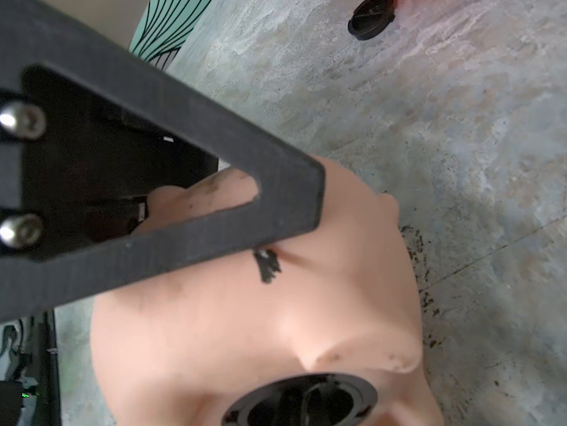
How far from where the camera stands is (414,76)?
19.2cm

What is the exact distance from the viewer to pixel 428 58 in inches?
7.50

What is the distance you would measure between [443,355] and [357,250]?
0.263 feet

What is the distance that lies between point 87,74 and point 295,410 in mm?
86

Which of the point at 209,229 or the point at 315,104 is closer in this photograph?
the point at 209,229

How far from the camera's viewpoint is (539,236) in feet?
0.40

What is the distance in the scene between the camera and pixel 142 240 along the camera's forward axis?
0.07 meters

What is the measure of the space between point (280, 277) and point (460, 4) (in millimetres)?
210

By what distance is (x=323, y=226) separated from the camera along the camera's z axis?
0.08 metres

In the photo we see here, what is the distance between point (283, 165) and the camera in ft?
0.24

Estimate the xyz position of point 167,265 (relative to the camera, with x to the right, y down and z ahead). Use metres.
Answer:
(-0.026, 0.011, 0.072)

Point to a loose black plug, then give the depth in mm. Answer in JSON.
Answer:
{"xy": [372, 16], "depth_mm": 229}

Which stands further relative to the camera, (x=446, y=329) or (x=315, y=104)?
(x=315, y=104)

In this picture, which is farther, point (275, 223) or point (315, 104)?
point (315, 104)

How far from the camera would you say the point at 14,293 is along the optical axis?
0.217 ft

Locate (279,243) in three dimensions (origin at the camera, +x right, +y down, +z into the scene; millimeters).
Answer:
(-1, 7, 76)

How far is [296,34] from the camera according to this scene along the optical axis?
29.4 cm

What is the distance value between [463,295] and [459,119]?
3.39 inches
